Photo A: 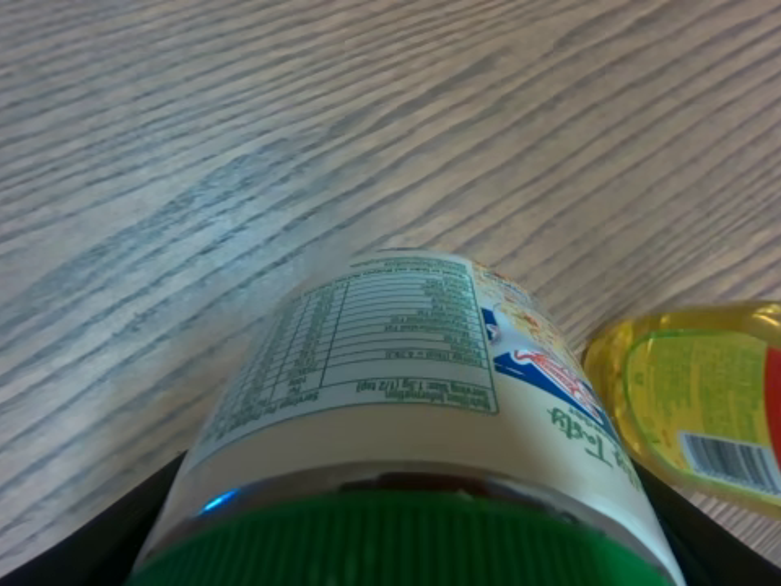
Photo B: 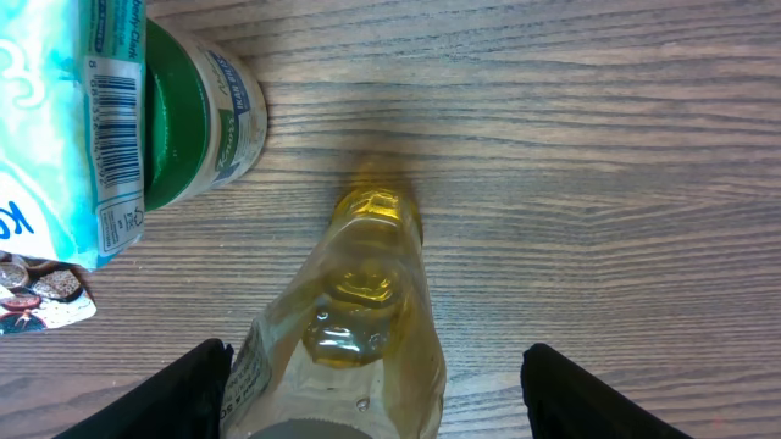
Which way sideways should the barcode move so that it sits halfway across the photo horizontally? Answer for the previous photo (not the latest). left
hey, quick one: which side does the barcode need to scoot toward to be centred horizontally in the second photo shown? right
